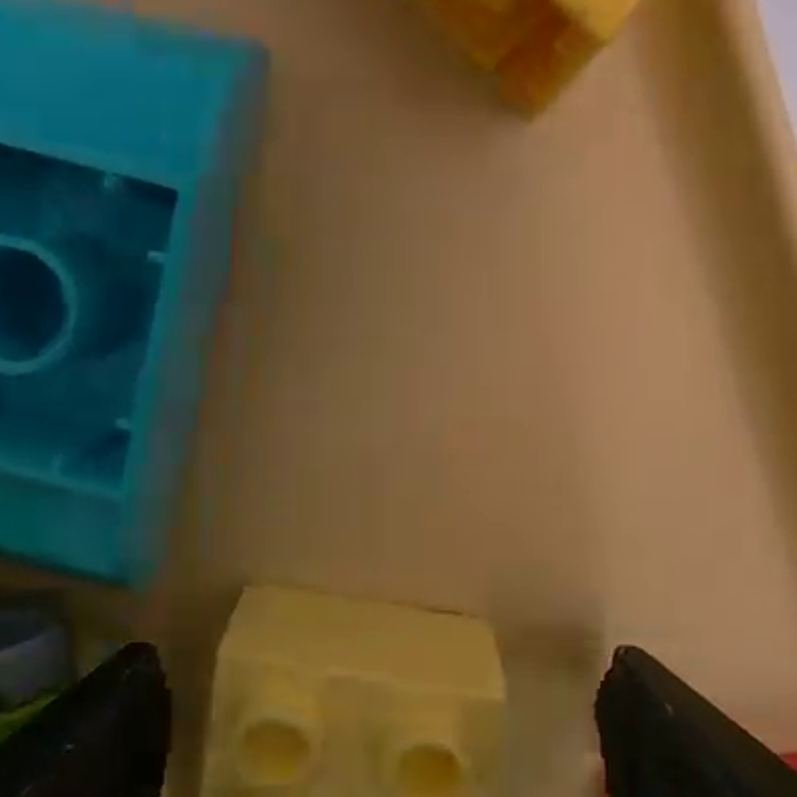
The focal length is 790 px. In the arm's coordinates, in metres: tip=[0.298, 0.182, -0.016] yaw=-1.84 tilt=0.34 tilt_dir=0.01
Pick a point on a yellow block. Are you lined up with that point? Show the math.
Yellow block: at (354, 729)
Going straight down, the gripper lands at: (380, 691)
Gap right in the picture ≈ -0.002 m
Gap up in the picture ≈ 0.001 m
Picture right, in the arm's axes = (cos(yaw), sin(yaw)) = (cos(-1.84), sin(-1.84)) = (-0.266, -0.964)
Picture up, in the arm's axes = (-sin(yaw), cos(yaw)) = (0.964, -0.266)
Move = gap right × picture right + gap up × picture up = -0.002 × (-0.266, -0.964) + 0.001 × (0.964, -0.266) = (0.001, 0.002) m
Target = tip + move = (0.298, 0.182) + (0.001, 0.002) = (0.299, 0.184) m
Distance to move = √(0.001² + 0.002²) = 0.002 m
Lined up (within 0.02 m)? 0.002 < 0.02, so yes
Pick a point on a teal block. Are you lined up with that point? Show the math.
Teal block: at (9, 300)
Going straight down, the gripper lands at: (380, 691)
Gap right in the picture ≈ -0.037 m
Gap up in the picture ≈ 0.047 m
Picture right, in the arm's axes = (cos(yaw), sin(yaw)) = (cos(-1.84), sin(-1.84)) = (-0.266, -0.964)
Picture up, in the arm's axes = (-sin(yaw), cos(yaw)) = (0.964, -0.266)
Move = gap right × picture right + gap up × picture up = -0.037 × (-0.266, -0.964) + 0.047 × (0.964, -0.266) = (0.055, 0.023) m
Target = tip + move = (0.298, 0.182) + (0.055, 0.023) = (0.353, 0.205) m
Distance to move = √(0.055² + 0.023²) = 0.060 m
Lined up (within 0.02 m)? 0.060 ≥ 0.02, so no
